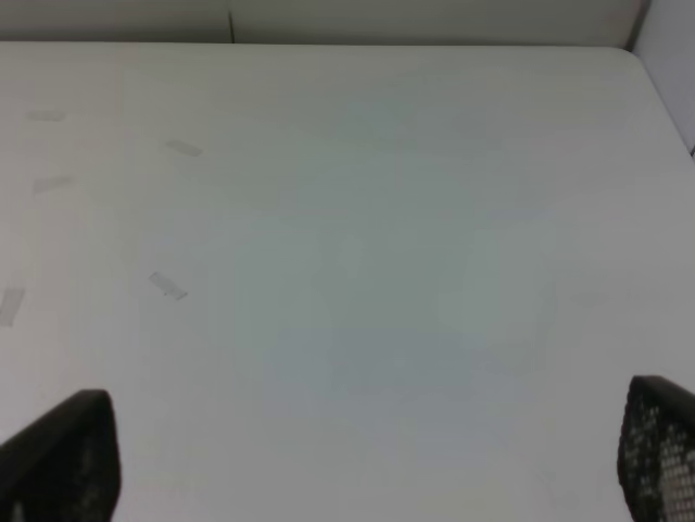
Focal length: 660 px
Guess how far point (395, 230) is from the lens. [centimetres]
~46.7 cm
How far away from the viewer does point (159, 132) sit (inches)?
~20.8 in
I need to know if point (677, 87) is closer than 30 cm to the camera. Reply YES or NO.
NO
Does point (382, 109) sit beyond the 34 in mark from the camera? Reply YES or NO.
NO
